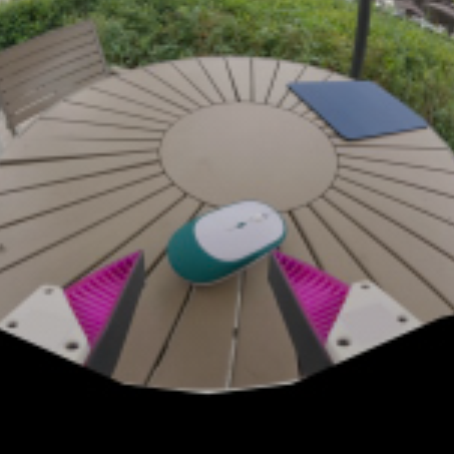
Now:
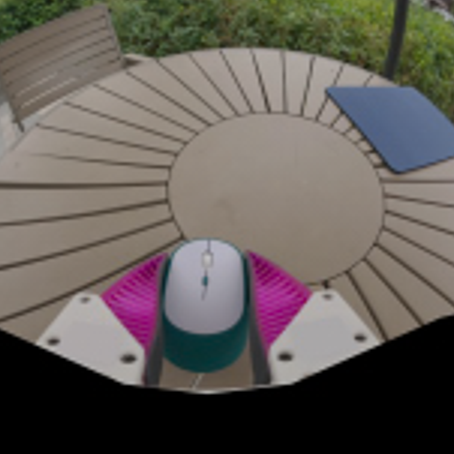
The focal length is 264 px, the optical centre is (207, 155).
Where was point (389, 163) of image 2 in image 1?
[341, 133]
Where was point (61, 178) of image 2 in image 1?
[67, 153]
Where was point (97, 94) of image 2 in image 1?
[91, 93]
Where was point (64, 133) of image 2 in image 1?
[66, 122]
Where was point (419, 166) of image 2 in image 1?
[370, 136]
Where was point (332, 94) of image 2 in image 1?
[292, 87]
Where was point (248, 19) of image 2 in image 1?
[223, 35]
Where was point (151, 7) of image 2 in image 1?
[131, 25]
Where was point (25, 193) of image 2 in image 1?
[35, 166]
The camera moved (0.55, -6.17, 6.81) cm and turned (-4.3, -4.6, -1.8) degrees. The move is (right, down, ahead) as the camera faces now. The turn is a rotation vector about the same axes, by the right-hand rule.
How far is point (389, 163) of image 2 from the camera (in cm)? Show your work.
Match in image 1: (341, 133)
Lens distortion: too large to triangulate
Depth ≈ 26.4 cm
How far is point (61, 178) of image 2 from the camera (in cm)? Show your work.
Match in image 1: (67, 153)
Lens distortion: too large to triangulate
Depth ≈ 27.7 cm
